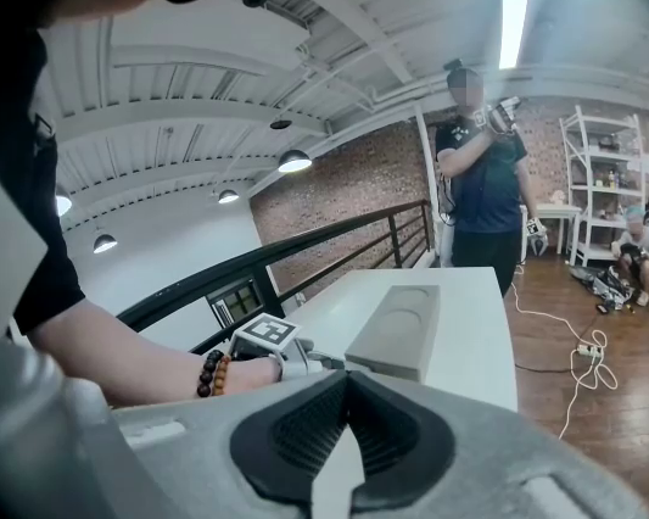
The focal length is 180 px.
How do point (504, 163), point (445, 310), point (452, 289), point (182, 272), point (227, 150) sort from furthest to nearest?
1. point (182, 272)
2. point (227, 150)
3. point (504, 163)
4. point (452, 289)
5. point (445, 310)

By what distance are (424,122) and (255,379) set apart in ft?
10.204

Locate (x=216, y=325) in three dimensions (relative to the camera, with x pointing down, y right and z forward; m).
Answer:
(1.648, -2.857, 4.349)

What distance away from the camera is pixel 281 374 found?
0.165 metres

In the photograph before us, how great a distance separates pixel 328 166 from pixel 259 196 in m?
2.218

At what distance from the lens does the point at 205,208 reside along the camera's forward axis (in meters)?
4.099

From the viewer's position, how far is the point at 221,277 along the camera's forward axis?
54.1cm

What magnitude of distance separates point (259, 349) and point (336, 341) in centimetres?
21.3

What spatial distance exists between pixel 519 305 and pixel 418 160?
2.302 m

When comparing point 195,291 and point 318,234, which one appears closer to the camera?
point 195,291

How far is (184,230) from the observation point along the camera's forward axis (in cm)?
379.5

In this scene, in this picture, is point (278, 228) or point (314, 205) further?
point (278, 228)

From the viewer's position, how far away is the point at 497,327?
0.236 meters

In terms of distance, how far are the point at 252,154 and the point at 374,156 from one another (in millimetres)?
2410

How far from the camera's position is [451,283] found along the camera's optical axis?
1.449 feet

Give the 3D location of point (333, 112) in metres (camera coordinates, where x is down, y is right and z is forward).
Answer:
(-2.473, 0.073, 2.721)

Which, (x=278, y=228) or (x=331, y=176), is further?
(x=278, y=228)

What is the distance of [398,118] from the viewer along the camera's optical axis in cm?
227.5

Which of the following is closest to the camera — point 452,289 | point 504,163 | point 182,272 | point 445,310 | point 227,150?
point 445,310

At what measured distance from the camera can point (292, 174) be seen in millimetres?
3842

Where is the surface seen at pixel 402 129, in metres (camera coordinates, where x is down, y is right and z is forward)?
(-1.983, 1.097, 2.347)

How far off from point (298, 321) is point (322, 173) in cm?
342.8

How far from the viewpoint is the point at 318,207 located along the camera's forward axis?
12.128 ft
